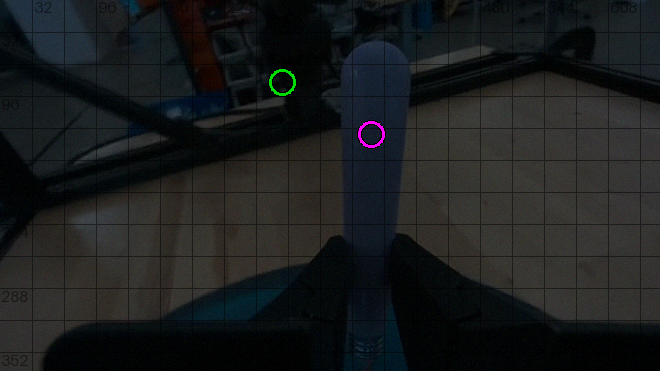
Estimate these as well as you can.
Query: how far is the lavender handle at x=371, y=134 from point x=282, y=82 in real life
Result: approximately 38.0 cm
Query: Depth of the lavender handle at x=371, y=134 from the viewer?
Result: approximately 8.5 cm
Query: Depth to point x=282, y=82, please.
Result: approximately 43.9 cm
